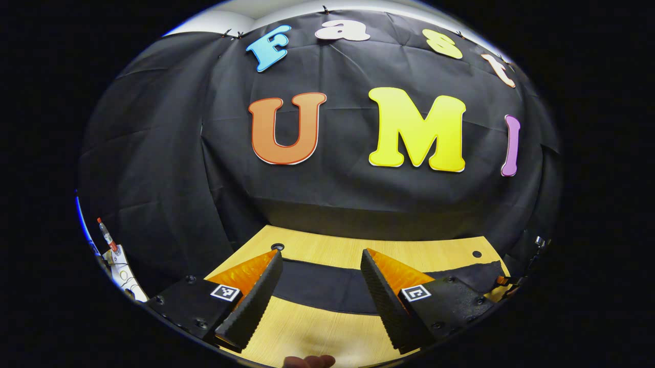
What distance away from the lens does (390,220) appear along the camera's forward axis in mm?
545

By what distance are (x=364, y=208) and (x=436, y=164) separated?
29.2 centimetres

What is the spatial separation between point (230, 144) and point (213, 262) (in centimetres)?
71.0

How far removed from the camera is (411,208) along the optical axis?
0.505 m

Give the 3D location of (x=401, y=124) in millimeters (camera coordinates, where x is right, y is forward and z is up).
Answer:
(218, 411, 207)

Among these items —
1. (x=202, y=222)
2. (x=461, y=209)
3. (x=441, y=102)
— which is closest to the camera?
(x=441, y=102)

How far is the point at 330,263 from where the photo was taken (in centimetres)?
52.2

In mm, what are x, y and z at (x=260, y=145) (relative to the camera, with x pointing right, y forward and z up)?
(-250, 560, 177)

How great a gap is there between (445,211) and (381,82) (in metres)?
0.538

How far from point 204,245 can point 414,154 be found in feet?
3.334

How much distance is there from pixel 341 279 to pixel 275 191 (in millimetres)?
429

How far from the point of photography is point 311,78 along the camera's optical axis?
44.8cm

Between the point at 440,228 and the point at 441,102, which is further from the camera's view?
the point at 440,228

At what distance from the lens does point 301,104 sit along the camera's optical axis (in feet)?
1.566

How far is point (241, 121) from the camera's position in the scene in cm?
56.2

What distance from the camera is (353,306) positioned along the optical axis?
0.347 metres

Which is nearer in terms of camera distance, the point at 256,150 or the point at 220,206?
the point at 256,150

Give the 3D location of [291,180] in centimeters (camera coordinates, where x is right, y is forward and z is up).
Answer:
(-12.5, 56.2, 2.5)

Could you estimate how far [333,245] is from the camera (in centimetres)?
61.3

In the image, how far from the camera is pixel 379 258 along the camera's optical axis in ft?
0.389

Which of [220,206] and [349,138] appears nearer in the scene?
[349,138]

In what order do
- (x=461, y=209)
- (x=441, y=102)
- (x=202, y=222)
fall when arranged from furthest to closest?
(x=202, y=222) → (x=461, y=209) → (x=441, y=102)

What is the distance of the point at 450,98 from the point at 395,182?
0.388m
